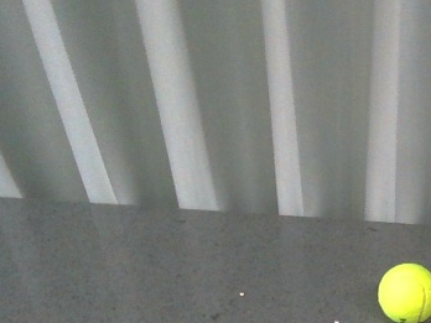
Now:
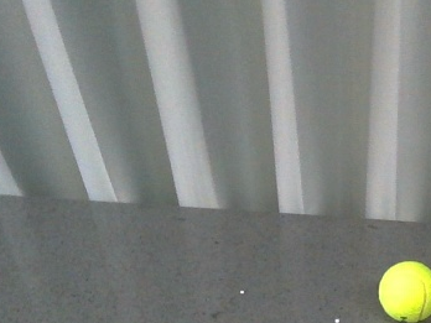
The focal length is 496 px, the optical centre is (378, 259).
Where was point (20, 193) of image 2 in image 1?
[20, 195]
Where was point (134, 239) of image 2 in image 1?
[134, 241]
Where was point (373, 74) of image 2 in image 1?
[372, 77]
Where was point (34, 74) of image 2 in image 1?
[34, 77]
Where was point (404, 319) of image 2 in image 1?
[403, 321]
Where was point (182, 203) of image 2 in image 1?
[182, 205]
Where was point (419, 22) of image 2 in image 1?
[418, 26]
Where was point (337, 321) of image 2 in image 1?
[336, 322]
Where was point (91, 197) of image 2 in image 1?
[91, 199]
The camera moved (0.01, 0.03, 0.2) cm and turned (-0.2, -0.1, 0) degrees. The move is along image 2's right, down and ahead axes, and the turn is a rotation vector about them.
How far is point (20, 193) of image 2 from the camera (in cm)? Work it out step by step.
Same point in image 1: (20, 195)
Lens distortion: too large to triangulate
Depth ≈ 79.0 cm
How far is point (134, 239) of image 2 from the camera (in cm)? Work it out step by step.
Same point in image 1: (134, 241)
Lens distortion: small
With the camera's turn undone = (134, 241) rotated by (0.2, 0.1, 0) degrees = (135, 239)
Disparity in x = 135 - 134 = 1 px, too small to triangulate
Depth ≈ 67.8 cm
